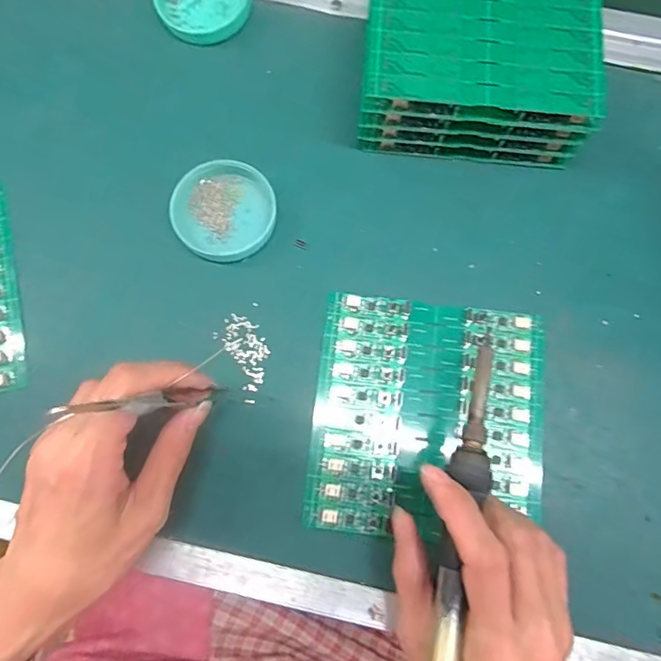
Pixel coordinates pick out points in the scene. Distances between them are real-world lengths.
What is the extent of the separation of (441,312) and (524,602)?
16.2 cm

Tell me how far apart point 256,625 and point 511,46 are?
16.83 inches

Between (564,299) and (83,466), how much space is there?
0.284m

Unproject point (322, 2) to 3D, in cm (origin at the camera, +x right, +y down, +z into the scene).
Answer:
(-0.6, -23.6, 36.8)

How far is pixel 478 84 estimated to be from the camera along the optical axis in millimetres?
290

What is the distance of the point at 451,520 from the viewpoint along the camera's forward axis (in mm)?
227

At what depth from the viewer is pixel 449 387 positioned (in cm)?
30.9

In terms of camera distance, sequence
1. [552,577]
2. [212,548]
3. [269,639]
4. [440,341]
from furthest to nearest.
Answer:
[269,639] → [440,341] → [212,548] → [552,577]

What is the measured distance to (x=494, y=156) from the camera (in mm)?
340

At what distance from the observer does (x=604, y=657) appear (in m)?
0.278

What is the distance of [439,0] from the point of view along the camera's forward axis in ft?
0.979

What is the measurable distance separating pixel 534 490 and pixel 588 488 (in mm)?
30

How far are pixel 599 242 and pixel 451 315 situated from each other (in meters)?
0.109

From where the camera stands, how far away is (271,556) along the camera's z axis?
11.20 inches

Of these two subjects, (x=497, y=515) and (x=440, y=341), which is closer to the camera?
(x=497, y=515)

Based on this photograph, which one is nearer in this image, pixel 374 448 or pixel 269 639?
pixel 374 448

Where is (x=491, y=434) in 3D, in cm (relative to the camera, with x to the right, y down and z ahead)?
(9.5, 6.2, 30.3)

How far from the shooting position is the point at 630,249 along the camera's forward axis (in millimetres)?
327

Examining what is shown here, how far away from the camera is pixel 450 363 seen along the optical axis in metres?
0.312

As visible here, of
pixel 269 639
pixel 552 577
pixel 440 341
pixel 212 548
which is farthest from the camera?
pixel 269 639

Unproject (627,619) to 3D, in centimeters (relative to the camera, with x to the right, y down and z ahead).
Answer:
(16.2, 15.8, 27.9)

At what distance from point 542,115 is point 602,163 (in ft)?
0.242

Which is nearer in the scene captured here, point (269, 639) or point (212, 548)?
point (212, 548)
